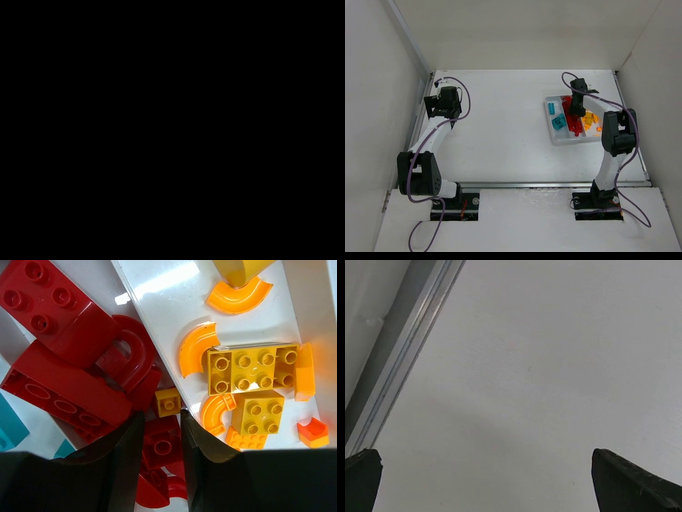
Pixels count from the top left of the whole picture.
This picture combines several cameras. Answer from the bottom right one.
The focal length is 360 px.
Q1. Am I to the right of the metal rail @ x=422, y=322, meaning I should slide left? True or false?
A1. True

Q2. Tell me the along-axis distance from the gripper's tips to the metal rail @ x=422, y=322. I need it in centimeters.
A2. 22.9 centimeters.

